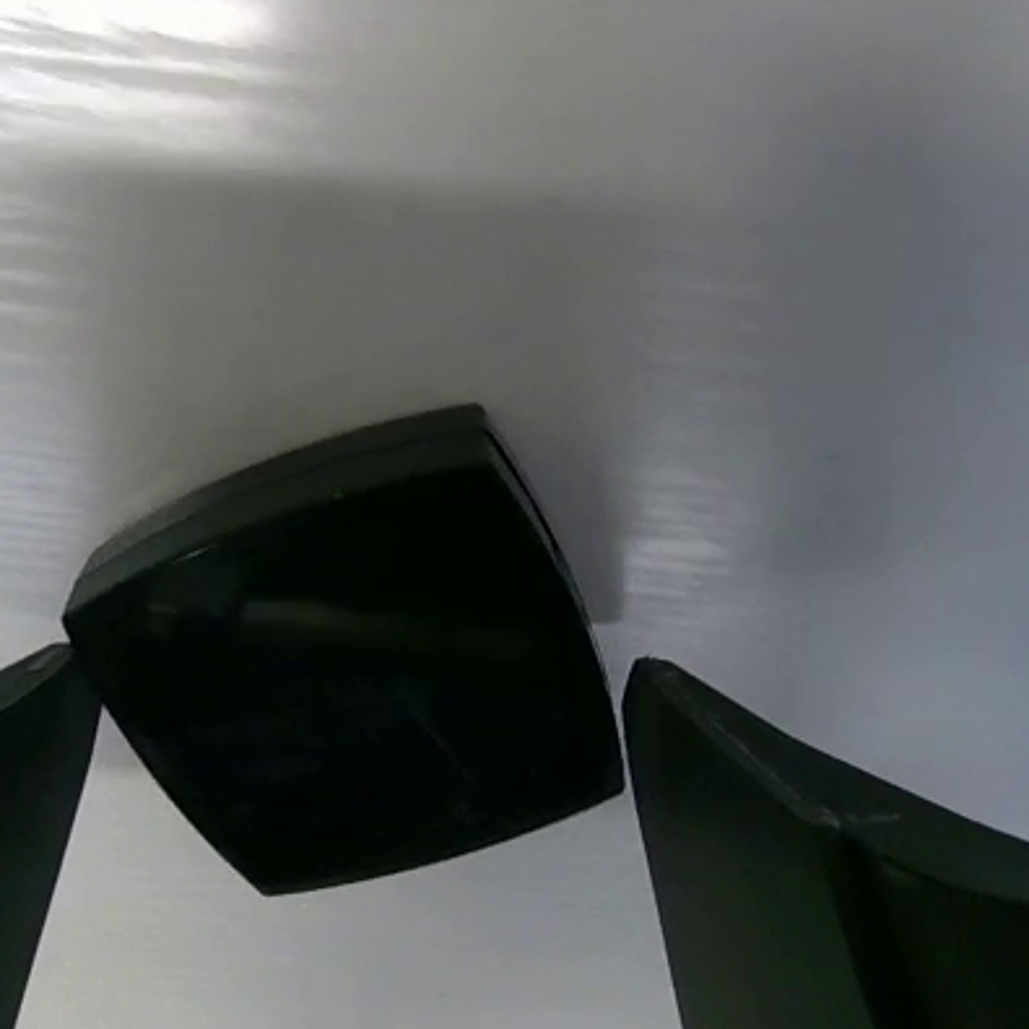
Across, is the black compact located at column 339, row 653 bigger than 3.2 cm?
yes

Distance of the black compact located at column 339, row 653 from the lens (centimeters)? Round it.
roughly 14 cm

